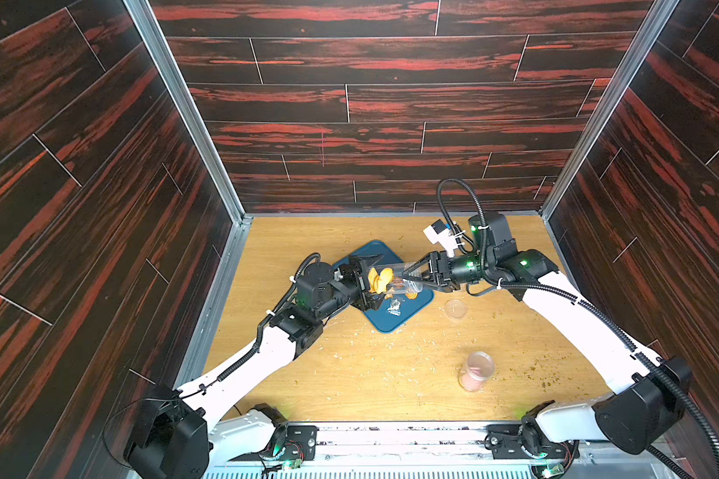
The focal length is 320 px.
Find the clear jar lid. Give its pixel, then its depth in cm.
(455, 308), 97.3 cm
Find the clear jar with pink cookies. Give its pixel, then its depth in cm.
(479, 366), 82.5 cm
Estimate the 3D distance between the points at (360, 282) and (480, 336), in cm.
45.0
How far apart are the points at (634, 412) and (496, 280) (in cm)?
24.3
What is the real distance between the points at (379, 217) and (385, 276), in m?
0.536
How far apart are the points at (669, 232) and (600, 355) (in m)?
0.482
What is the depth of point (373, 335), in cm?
92.2
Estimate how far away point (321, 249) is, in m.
1.132
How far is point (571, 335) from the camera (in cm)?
48.3
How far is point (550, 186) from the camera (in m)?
1.165
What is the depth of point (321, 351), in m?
0.899
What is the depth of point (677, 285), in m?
0.712
